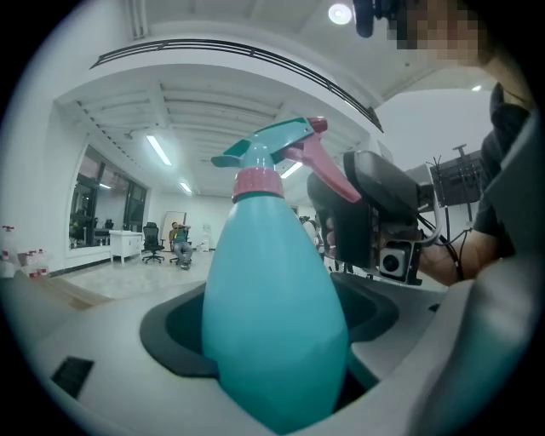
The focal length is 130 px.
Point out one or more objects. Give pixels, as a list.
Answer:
- teal plastic spray bottle (272, 299)

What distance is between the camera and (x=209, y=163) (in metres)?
3.078

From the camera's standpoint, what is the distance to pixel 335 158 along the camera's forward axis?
2710 millimetres

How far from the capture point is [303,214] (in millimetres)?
5107
